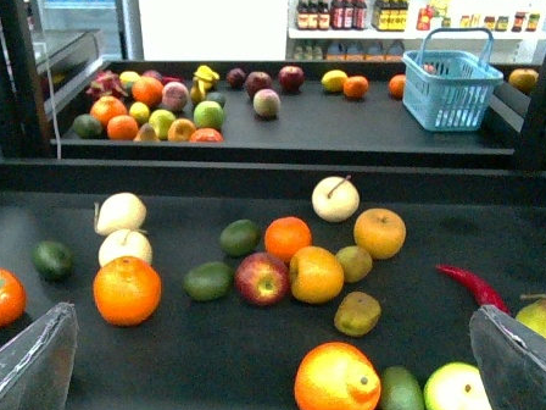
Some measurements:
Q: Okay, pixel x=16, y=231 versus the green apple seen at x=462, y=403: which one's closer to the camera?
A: The nearer one is the green apple seen at x=462, y=403.
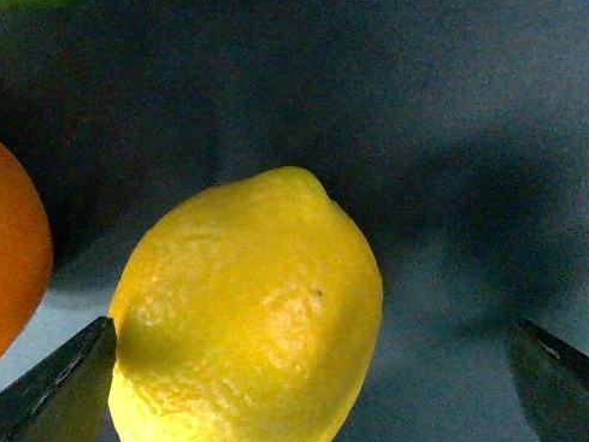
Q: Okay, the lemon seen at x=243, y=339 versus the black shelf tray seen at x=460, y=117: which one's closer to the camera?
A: The nearer one is the lemon.
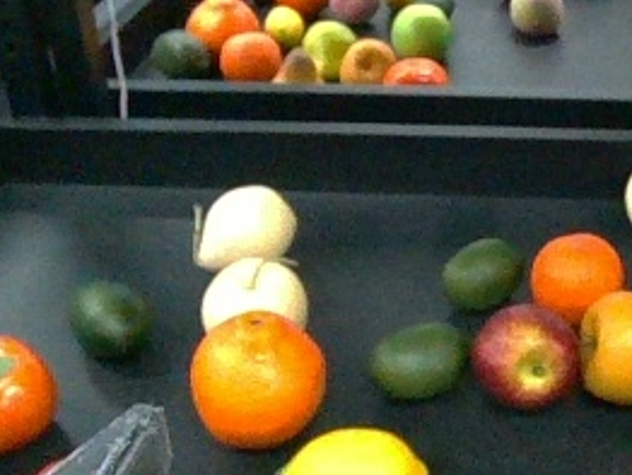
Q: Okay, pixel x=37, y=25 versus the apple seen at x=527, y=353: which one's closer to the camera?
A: The nearer one is the apple seen at x=527, y=353.
